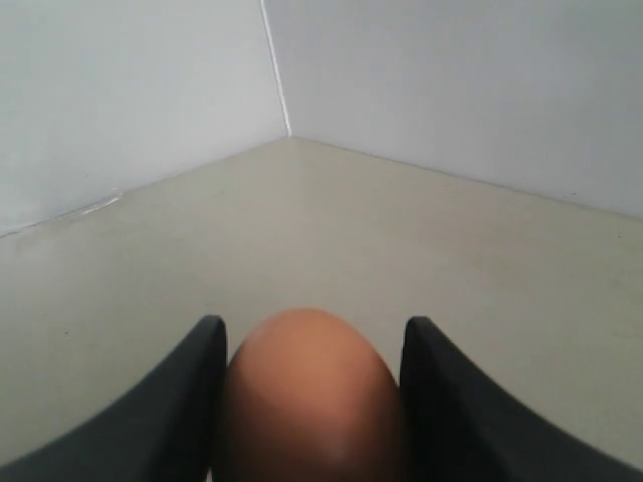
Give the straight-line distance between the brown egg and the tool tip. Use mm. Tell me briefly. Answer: Distance from the fingertips to the brown egg: 31 mm.
